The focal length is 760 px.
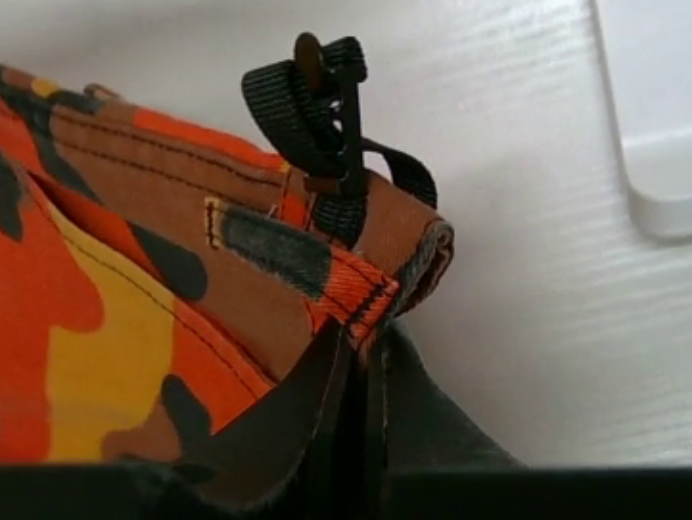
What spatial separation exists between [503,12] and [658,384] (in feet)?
0.399

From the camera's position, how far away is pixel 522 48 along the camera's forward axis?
0.731 ft

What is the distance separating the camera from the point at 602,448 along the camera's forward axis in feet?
0.760

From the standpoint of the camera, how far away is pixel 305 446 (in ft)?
0.273

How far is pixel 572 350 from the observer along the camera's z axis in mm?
231

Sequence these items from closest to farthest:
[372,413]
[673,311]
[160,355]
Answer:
[372,413]
[673,311]
[160,355]

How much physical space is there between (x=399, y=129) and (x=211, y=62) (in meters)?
0.070

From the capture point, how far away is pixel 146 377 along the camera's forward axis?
10.46 inches

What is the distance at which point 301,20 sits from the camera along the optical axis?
0.804ft

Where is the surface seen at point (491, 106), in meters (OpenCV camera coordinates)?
(0.045, -0.047, 0.228)

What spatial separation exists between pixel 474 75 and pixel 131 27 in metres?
0.123

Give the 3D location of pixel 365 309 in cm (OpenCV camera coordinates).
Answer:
(0.4, 0.9, 13.6)

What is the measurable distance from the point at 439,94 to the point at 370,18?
0.033 m

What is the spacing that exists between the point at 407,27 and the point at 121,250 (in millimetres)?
120

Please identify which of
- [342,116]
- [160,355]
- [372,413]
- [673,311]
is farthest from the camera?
[160,355]

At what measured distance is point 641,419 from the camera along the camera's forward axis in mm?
226

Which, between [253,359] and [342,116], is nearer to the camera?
[342,116]

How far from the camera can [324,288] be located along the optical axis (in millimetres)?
140

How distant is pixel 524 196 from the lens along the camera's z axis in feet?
0.751

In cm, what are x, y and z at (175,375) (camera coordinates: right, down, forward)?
(-5.7, 3.8, 26.1)

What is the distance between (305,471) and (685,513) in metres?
0.049

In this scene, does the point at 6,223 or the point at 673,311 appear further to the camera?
the point at 6,223

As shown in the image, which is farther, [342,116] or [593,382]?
[593,382]
